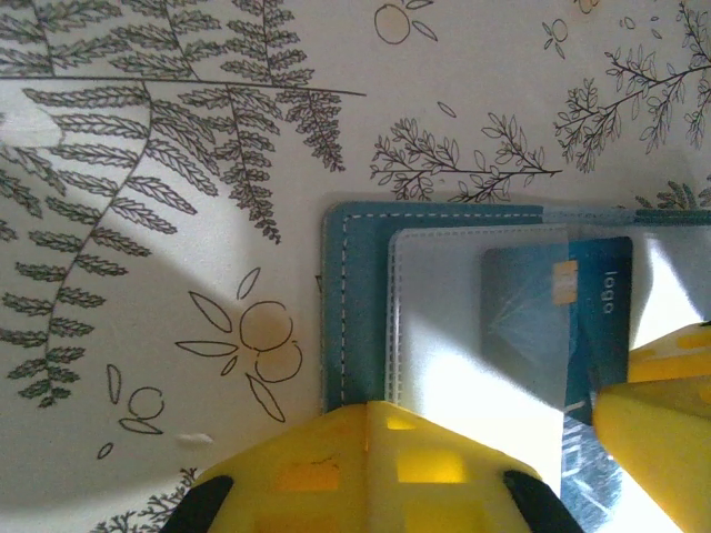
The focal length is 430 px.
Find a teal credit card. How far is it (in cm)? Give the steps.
Pixel: (553, 299)
Edges: (556, 244), (556, 405)
Apparent size = 405 - 244 = 161 px
Actual size ~ 4.3 cm
Depth = focal length * actual size / apparent size = 430 * 4.3 / 161 = 11.5 cm
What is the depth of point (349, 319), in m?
0.089
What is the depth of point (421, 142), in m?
0.096
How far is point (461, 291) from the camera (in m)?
0.098
